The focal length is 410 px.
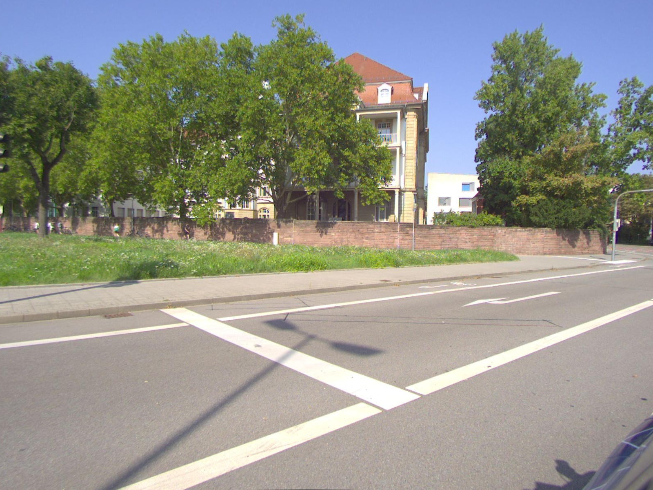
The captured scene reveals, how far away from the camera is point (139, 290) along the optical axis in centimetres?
929

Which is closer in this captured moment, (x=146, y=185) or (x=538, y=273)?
(x=538, y=273)

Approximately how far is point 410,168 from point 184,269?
37.6 metres

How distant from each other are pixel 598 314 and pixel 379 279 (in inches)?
244

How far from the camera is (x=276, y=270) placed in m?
13.8

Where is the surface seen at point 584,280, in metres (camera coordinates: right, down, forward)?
(9.58, 1.26, 15.52)

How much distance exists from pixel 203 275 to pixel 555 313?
29.8 feet

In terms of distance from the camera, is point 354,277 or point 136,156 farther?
point 136,156

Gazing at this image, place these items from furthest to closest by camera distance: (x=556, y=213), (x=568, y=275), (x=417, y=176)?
(x=417, y=176)
(x=556, y=213)
(x=568, y=275)

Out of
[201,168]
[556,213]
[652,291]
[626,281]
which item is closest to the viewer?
[652,291]

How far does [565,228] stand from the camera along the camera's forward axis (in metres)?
36.8

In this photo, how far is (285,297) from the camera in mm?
9900

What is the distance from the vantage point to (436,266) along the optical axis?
62.2ft

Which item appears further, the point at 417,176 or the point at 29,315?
the point at 417,176

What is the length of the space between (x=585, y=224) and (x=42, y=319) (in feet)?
147

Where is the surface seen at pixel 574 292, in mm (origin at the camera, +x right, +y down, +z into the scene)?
(7113, 1306, 12003)

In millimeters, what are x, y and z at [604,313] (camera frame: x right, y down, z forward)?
(5713, 1350, 8618)

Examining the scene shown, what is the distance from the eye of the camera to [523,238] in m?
35.0

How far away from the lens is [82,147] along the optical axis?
127 feet

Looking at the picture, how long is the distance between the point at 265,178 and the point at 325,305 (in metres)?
28.1

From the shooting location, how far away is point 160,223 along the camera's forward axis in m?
40.9

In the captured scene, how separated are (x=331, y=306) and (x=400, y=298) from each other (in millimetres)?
2217

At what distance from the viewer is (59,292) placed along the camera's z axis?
8.71 metres
